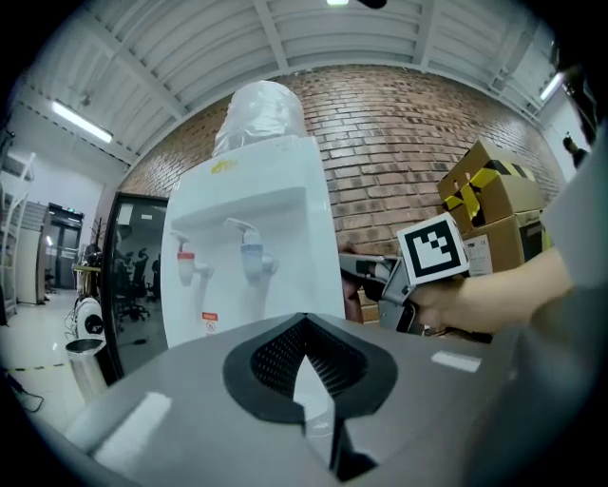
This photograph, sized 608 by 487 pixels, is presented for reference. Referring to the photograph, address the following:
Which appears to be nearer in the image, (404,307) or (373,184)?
(404,307)

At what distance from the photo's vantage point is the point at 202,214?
19.7cm

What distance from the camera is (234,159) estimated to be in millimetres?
197

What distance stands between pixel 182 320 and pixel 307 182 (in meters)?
0.303

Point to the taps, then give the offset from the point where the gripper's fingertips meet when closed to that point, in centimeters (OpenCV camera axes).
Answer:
(247, 258), offset (-6.6, -3.7, 3.5)

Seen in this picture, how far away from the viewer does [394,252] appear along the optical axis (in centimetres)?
51.1

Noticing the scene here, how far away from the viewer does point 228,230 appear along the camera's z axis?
0.704 feet

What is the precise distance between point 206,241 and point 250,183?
126mm

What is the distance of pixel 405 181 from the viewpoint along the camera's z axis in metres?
0.545

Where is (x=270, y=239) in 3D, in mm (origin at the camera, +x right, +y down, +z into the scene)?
(-46, -5, 200)

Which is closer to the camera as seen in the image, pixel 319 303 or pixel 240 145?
pixel 319 303

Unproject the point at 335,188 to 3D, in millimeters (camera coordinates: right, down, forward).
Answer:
(146, -240, 604)

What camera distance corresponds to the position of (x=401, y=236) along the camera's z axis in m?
0.151

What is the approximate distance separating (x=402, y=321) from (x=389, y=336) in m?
0.138

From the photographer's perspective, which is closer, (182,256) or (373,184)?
(182,256)

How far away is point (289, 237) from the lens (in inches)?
7.70

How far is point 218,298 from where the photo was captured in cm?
19.6

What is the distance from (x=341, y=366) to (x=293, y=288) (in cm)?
12.1
